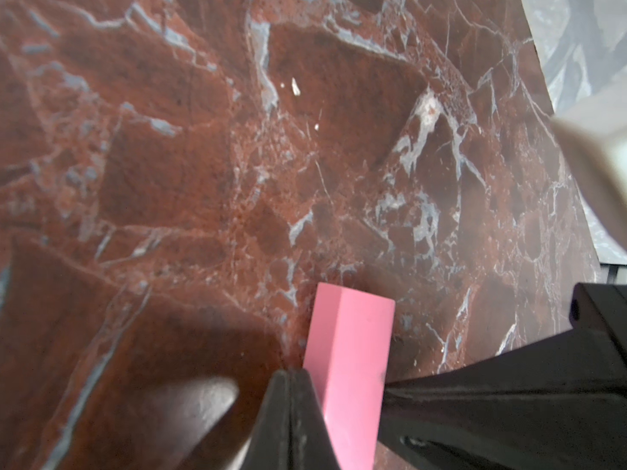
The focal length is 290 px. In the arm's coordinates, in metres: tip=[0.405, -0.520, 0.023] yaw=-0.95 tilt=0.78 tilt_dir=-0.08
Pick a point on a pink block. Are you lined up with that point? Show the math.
Pink block: pixel (351, 323)
Going straight down, the gripper lands at: (281, 378)
Gap right in the image ~ 0.018 m
Gap up in the image ~ 0.018 m
Image right, in the arm's axes = (cos(yaw), sin(yaw)) = (cos(-0.95), sin(-0.95)) = (0.582, -0.813)
Image up, in the arm's axes = (-sin(yaw), cos(yaw)) = (0.813, 0.582)
Move = gap right * image right + gap up * image up = 0.018 * (0.582, -0.813) + 0.018 * (0.813, 0.582) = (0.025, -0.004) m
Target = tip + move = (0.405, -0.520) + (0.025, -0.004) = (0.430, -0.524) m
Length of the move = sqrt(0.025**2 + (-0.004)**2) = 0.025 m
Lined up (within 0.02 m)? 0.025 >= 0.02, so no
